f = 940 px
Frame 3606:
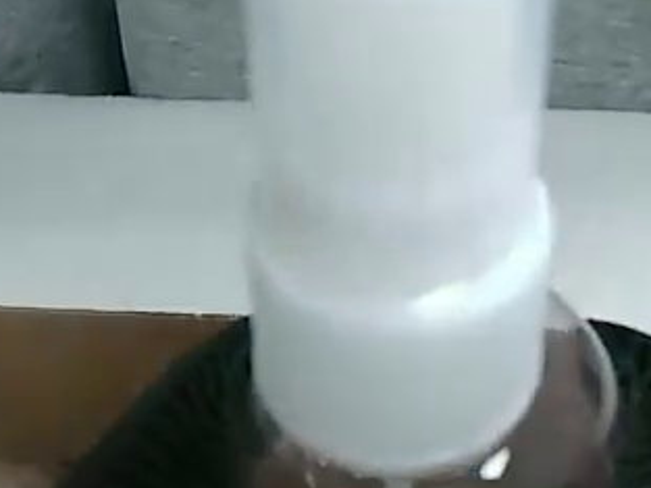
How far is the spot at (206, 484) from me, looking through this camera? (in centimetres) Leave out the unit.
10.0
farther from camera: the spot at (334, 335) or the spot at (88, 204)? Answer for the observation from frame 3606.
spot at (88, 204)
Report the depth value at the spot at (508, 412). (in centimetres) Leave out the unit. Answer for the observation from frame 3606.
10.0
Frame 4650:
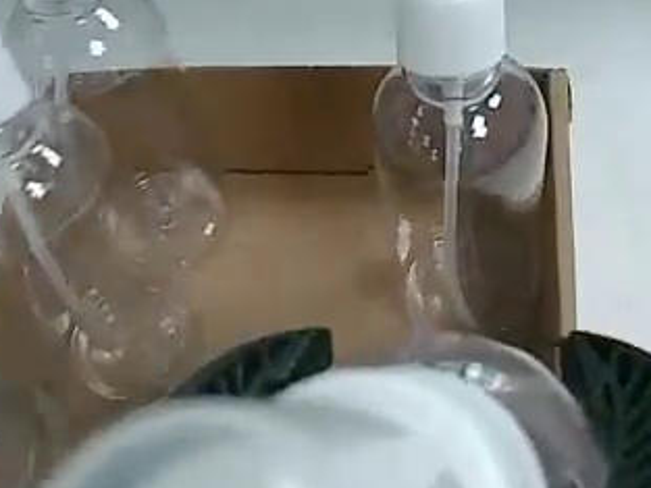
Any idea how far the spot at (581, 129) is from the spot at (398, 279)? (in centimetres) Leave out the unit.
8.9
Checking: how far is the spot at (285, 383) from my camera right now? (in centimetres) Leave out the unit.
11.2
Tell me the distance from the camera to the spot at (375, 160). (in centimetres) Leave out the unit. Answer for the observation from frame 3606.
8.1
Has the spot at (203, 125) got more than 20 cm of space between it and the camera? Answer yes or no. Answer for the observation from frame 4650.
Yes.
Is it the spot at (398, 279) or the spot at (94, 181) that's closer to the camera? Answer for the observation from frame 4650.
spot at (94, 181)
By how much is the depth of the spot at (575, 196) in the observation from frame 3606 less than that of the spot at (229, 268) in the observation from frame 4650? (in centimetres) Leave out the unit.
5.3
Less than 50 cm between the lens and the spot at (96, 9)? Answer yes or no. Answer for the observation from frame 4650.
Yes.
